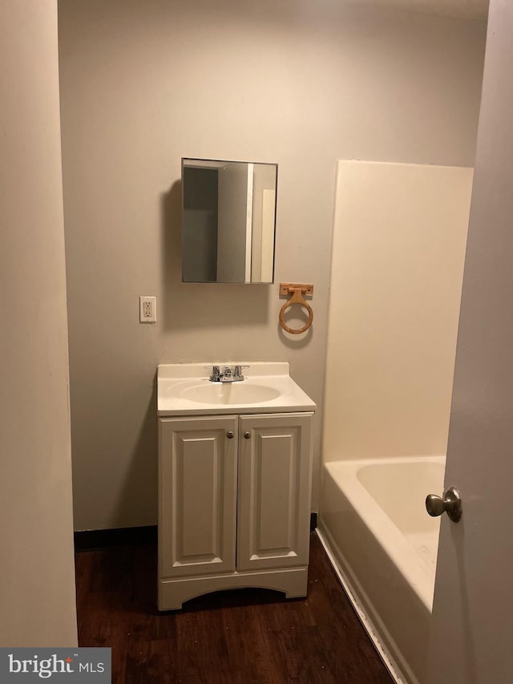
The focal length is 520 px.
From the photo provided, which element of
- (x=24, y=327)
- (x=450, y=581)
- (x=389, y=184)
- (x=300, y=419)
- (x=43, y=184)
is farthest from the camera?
(x=389, y=184)

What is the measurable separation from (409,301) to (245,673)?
1713mm

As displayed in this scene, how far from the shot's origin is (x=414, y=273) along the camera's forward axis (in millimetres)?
2498

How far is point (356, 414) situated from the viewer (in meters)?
2.58

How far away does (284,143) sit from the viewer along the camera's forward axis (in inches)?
91.9

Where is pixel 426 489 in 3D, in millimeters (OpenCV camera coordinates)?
(849, 735, 2584)

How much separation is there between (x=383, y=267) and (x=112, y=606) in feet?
6.20

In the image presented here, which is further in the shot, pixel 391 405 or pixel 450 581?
pixel 391 405

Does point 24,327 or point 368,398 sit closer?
point 24,327

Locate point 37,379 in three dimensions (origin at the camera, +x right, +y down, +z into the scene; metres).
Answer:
(-0.33, 0.06, 0.79)

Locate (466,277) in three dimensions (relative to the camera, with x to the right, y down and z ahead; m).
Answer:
(0.39, -0.12, 0.97)

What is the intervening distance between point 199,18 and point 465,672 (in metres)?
2.40

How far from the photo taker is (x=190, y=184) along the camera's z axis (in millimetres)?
2197

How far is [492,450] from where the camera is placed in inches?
34.7

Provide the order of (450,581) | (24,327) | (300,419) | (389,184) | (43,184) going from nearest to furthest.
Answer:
1. (24,327)
2. (43,184)
3. (450,581)
4. (300,419)
5. (389,184)

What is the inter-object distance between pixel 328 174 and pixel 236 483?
1.44 metres

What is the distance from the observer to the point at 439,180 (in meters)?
2.45

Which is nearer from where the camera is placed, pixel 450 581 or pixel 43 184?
pixel 43 184

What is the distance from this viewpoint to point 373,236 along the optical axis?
245cm

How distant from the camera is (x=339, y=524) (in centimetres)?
238

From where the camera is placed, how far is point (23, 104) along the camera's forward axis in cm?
72

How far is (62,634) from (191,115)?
1.99 meters

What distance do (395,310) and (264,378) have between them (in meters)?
0.72
